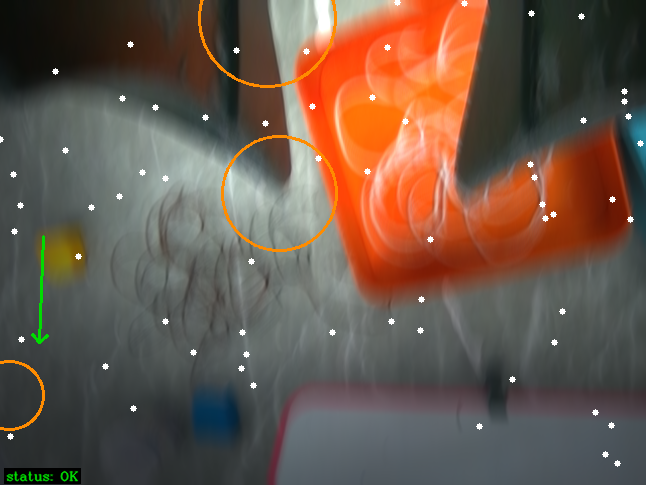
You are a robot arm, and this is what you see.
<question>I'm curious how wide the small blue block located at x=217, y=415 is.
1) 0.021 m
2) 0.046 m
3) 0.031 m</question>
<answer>2</answer>
